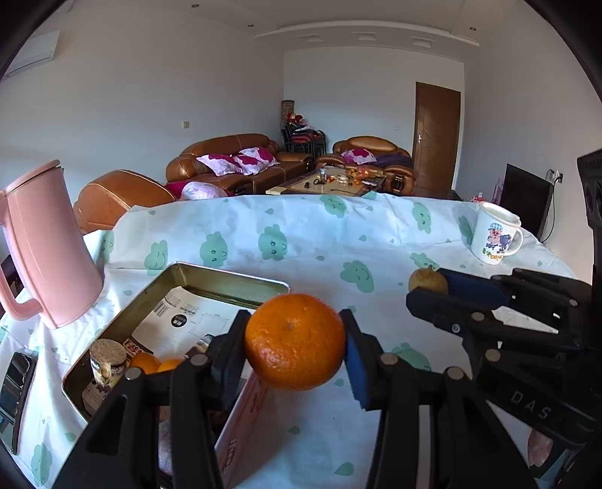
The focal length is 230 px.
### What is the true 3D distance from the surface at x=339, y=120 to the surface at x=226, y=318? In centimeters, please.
440.4 centimeters

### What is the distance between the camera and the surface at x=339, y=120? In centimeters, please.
366.7 centimeters

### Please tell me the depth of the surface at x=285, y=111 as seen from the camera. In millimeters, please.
3877 millimeters

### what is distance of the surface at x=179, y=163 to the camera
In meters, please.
2.123 meters

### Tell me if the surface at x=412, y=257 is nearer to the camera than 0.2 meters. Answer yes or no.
no

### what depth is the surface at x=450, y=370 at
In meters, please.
0.062 meters

